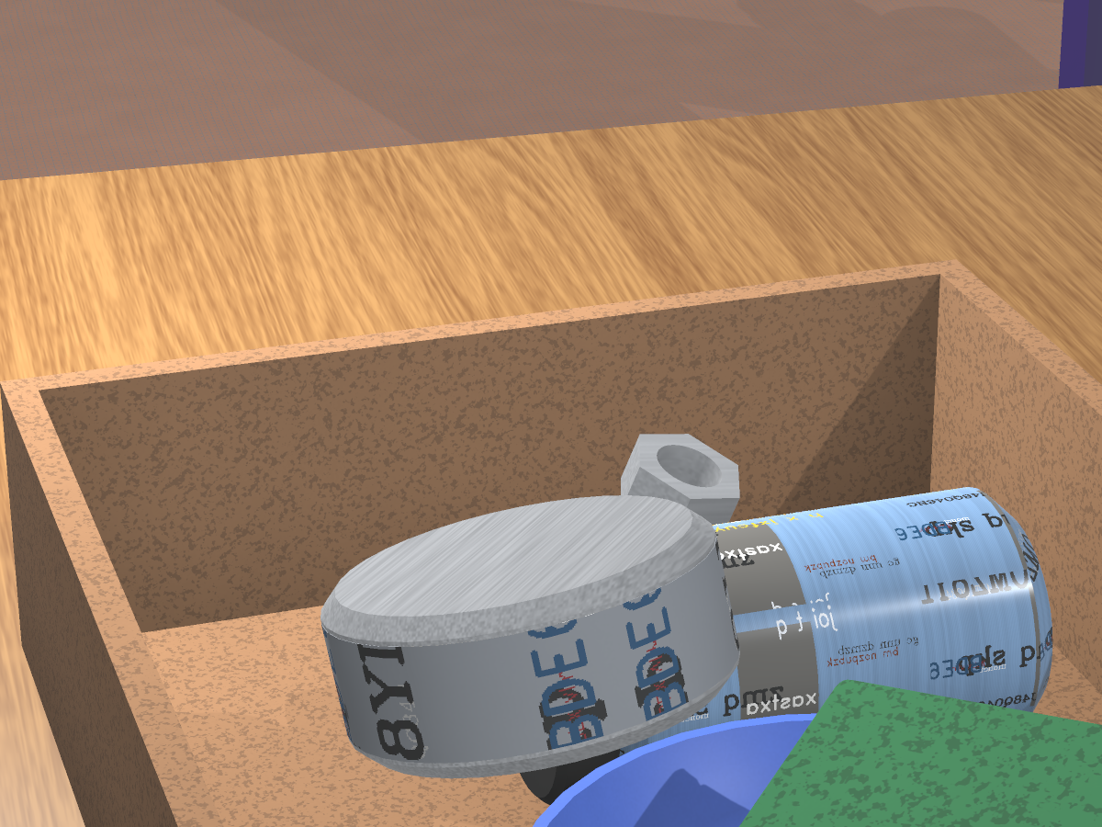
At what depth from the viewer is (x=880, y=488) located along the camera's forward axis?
0.895 metres

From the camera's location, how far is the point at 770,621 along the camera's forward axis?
0.740 metres

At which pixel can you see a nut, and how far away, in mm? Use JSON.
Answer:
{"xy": [683, 475], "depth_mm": 797}

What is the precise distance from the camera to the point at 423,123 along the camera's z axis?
125.59 inches

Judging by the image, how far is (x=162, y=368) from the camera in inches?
32.24

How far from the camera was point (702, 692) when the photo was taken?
663 millimetres

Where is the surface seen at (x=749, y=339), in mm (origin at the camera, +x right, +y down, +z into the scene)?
(53, -20, 864)

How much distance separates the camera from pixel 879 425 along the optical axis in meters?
0.887

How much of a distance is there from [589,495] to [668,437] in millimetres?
78

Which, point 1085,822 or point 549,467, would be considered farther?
point 549,467

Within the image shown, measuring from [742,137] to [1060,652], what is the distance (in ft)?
1.342

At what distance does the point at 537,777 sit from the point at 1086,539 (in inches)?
6.13

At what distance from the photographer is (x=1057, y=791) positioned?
0.648 m

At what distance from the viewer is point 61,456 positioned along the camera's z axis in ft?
2.534

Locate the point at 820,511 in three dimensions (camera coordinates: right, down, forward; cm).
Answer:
(6.4, 2.3, 77.1)

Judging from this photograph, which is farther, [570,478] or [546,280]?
[546,280]

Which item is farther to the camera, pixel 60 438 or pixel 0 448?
pixel 0 448
